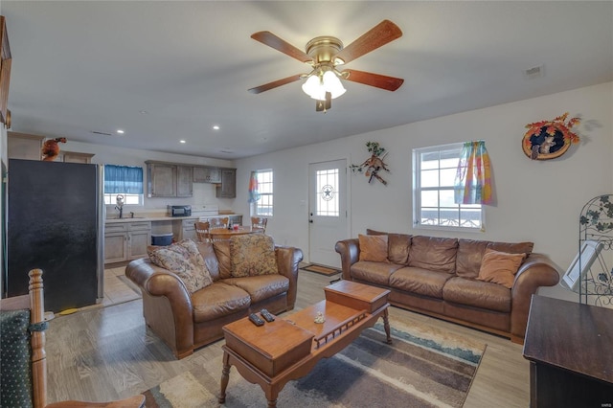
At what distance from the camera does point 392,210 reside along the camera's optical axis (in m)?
4.27

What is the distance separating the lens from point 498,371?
6.82ft

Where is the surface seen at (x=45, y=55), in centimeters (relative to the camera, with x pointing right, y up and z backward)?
(-208, 119, -208)

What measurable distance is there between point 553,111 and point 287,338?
372 centimetres

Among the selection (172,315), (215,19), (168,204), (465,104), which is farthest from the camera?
(168,204)

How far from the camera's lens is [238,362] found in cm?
164

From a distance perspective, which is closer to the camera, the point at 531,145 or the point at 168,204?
the point at 531,145

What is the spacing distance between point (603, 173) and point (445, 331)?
7.63ft

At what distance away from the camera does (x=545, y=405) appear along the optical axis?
1.12 metres

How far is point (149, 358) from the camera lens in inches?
88.4

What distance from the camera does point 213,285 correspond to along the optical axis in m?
2.75

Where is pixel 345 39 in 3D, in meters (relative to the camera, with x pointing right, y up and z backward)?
(0.28, 1.20, -1.92)

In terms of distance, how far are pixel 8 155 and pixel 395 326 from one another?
5.42 m

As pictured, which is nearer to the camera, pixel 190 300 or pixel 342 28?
pixel 342 28

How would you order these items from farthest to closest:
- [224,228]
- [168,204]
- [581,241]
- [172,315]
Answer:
[168,204], [224,228], [581,241], [172,315]

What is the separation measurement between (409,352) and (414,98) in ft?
8.74

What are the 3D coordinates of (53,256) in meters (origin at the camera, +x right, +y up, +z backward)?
(-3.01, -0.62, -3.10)

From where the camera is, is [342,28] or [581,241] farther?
[581,241]

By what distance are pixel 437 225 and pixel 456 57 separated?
2.42 metres

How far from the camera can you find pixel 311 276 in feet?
15.1

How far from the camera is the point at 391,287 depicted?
3.30 meters

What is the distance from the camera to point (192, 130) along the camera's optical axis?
4.38m

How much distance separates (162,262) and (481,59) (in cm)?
335
